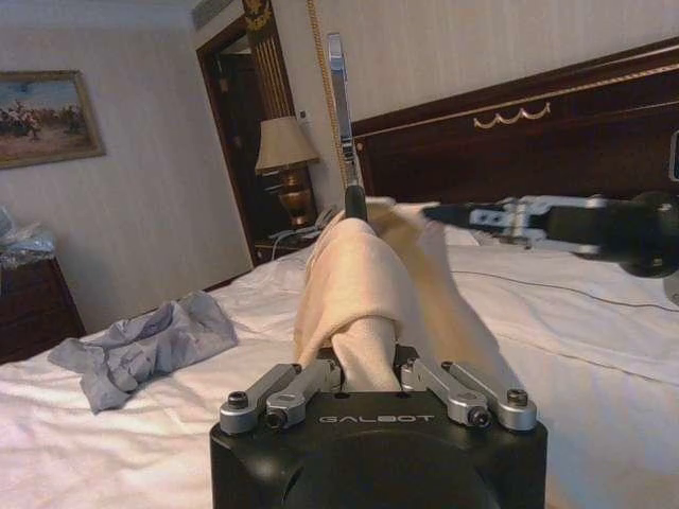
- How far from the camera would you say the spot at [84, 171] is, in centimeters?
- 311.2 cm
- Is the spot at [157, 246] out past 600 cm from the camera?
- nope
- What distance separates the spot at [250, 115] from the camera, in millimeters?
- 3608 mm
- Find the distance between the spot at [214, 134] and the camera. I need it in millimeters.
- 3776 mm
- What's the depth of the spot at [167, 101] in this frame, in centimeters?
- 347.7 cm
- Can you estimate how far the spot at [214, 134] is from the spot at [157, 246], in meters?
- 1.137 m
